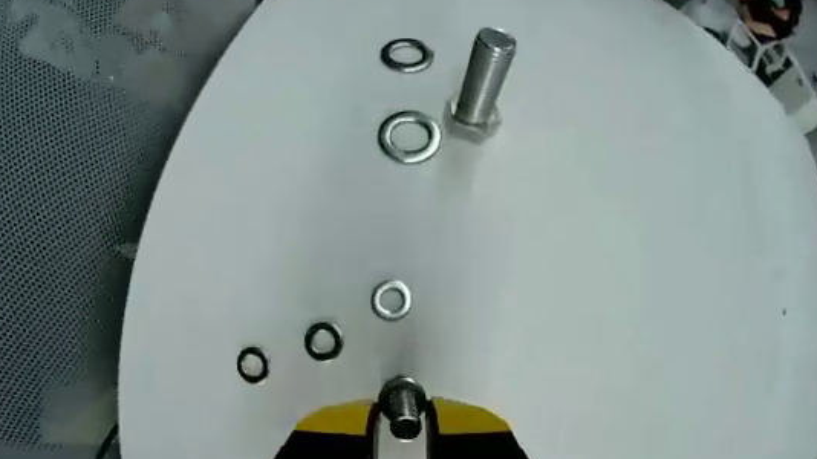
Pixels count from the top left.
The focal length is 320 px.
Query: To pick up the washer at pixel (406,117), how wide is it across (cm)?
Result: 3.6
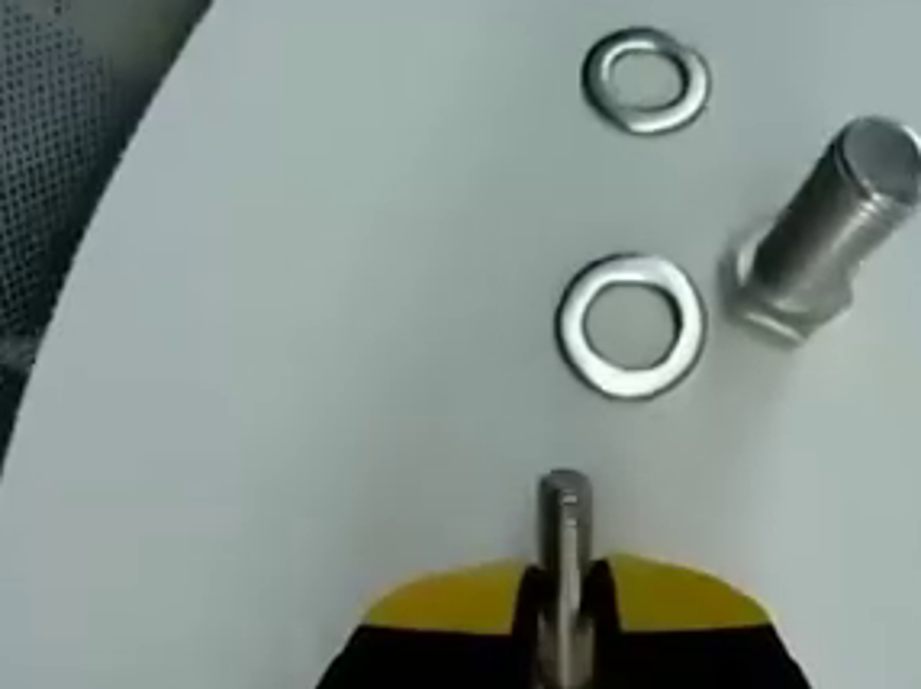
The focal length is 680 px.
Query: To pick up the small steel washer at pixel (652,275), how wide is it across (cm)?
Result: 3.6
